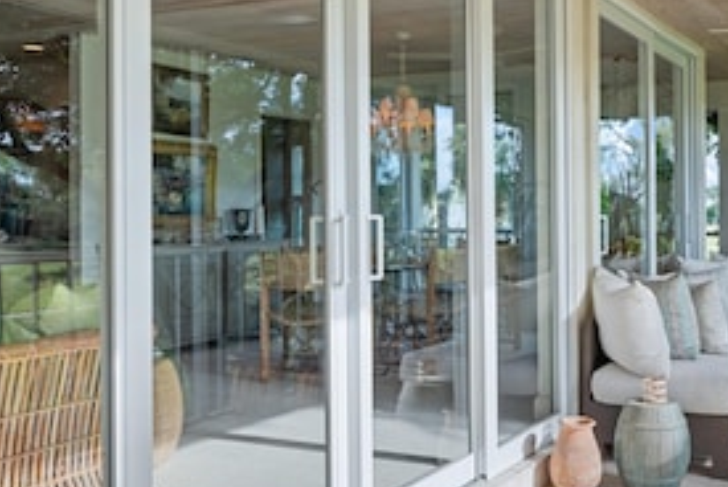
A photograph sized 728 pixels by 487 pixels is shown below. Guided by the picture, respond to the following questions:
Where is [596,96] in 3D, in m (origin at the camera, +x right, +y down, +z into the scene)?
(1.29, -0.81, 4.77)

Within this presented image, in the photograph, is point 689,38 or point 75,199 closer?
point 75,199

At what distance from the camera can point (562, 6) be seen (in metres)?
4.45

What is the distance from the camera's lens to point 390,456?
3.20m

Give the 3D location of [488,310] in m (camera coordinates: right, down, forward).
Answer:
(0.53, 0.29, 3.75)

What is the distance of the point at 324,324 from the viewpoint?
2825 mm

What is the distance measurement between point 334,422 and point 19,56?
53.2 inches

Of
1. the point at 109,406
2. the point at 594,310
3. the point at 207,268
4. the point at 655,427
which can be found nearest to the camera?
the point at 109,406

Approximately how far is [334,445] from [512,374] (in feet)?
4.67

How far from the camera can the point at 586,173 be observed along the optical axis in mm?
4661

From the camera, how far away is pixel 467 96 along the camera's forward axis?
12.0 ft

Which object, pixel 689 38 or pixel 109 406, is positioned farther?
pixel 689 38

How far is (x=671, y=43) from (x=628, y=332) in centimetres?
287

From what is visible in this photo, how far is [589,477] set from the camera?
3890mm

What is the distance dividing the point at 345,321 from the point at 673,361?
86.8 inches

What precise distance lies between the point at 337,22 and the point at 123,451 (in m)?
1.44

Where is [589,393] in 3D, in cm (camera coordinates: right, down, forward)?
(117, 78, 452)

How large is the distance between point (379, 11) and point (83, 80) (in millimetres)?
1251

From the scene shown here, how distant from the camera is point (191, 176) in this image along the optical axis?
251cm

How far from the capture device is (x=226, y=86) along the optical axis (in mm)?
2813

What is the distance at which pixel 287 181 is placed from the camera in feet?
9.38

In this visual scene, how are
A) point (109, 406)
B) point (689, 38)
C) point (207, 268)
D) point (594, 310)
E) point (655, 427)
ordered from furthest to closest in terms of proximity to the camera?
point (689, 38) → point (594, 310) → point (655, 427) → point (207, 268) → point (109, 406)

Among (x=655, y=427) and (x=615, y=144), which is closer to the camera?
(x=655, y=427)
